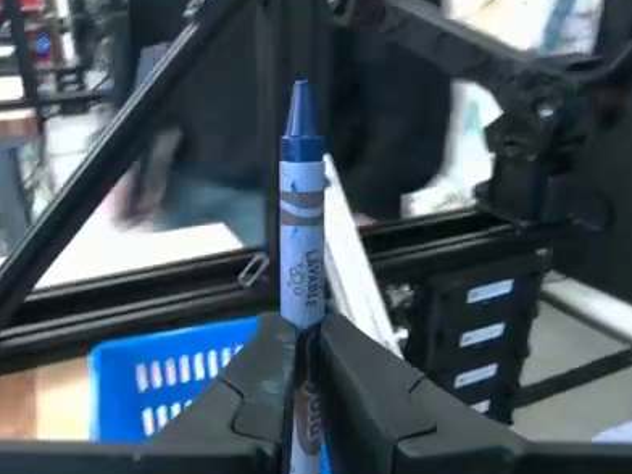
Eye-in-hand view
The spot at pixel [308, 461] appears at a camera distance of 100 mm.
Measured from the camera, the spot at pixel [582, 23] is 1753 mm away.
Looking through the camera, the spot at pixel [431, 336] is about 437 mm away.
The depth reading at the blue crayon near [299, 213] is 98 mm.
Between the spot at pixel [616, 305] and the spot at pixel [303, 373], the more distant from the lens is the spot at pixel [616, 305].
